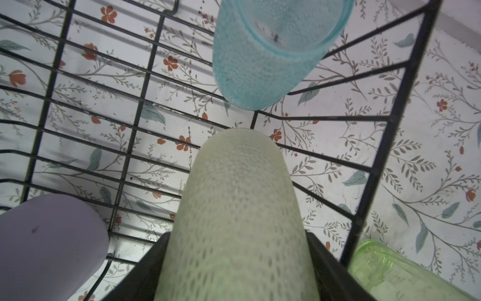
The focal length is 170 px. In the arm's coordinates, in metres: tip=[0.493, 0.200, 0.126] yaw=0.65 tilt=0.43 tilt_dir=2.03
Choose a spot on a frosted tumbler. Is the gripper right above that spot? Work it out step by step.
Frosted tumbler: at (283, 57)
Spot straight below the gripper: (229, 187)
Offset right in the image ~ 0.019 m
Offset up in the image ~ 0.087 m
Image right, in the arm's axes = (cos(yaw), sin(yaw)) = (cos(0.65), sin(0.65)) = (0.796, 0.605)
Image up, in the arm's axes = (-sin(yaw), cos(yaw)) = (-0.605, 0.796)
Move = offset right * image right + offset up * image up = 0.019 * (0.796, 0.605) + 0.087 * (-0.605, 0.796) = (-0.038, 0.081) m
New position = tip + move = (0.493, 0.200) + (-0.038, 0.081) = (0.455, 0.281) m
Distance to move = sqrt((-0.038)**2 + 0.081**2) = 0.089 m
Lined up (within 0.02 m)? 0.089 >= 0.02, so no
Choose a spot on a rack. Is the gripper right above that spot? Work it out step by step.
Rack: at (409, 65)
Spot straight below the gripper: (229, 187)
Offset right in the image ~ 0.084 m
Offset up in the image ~ 0.087 m
Image right, in the arm's axes = (cos(yaw), sin(yaw)) = (cos(0.65), sin(0.65)) = (0.796, 0.605)
Image up, in the arm's axes = (-sin(yaw), cos(yaw)) = (-0.605, 0.796)
Move = offset right * image right + offset up * image up = 0.084 * (0.796, 0.605) + 0.087 * (-0.605, 0.796) = (0.014, 0.120) m
New position = tip + move = (0.493, 0.200) + (0.014, 0.120) = (0.507, 0.320) m
Distance to move = sqrt(0.014**2 + 0.120**2) = 0.121 m
Lined up (within 0.02 m)? 0.121 >= 0.02, so no
